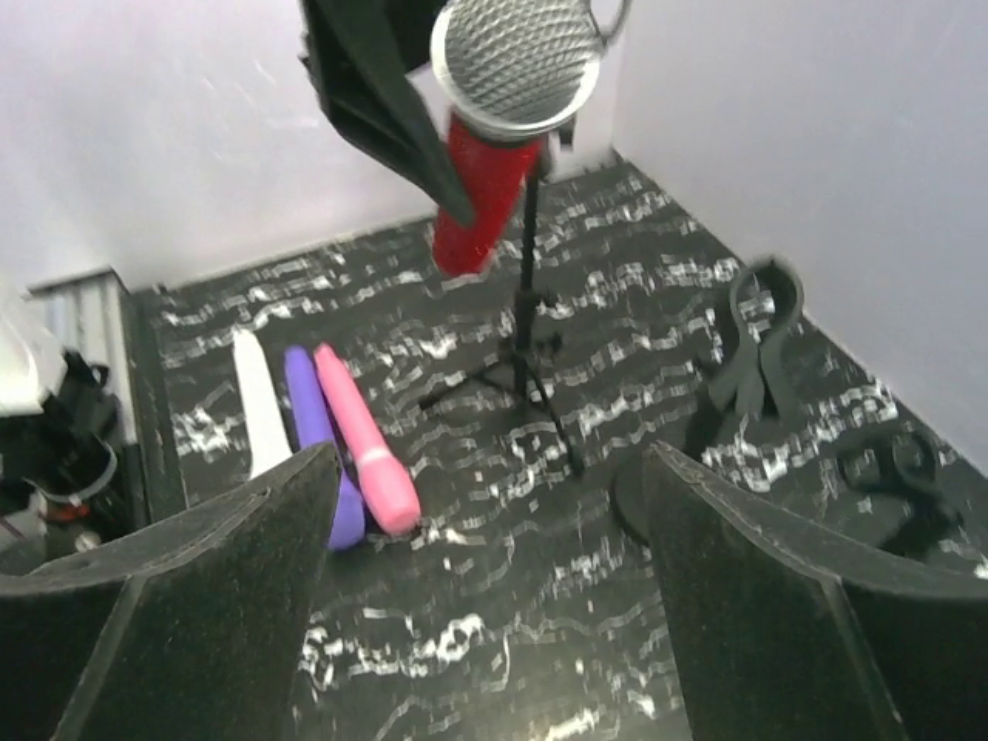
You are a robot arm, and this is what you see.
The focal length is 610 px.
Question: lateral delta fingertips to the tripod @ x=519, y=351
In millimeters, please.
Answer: Right 24 millimeters.

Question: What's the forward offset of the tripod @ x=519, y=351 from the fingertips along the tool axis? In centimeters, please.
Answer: 30.3 centimeters.

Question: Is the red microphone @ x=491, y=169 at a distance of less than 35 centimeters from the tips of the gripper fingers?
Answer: Yep.

